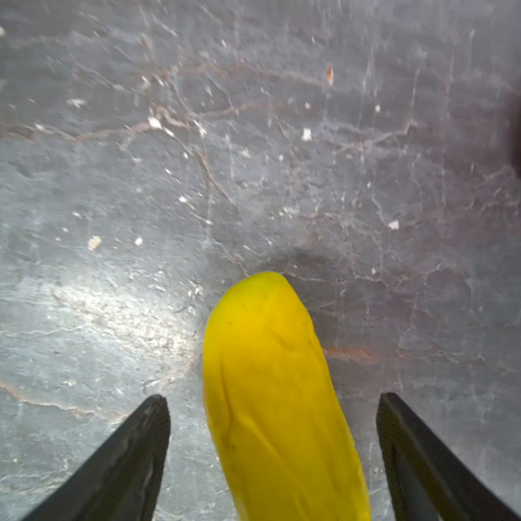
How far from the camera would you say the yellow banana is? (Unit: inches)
3.6

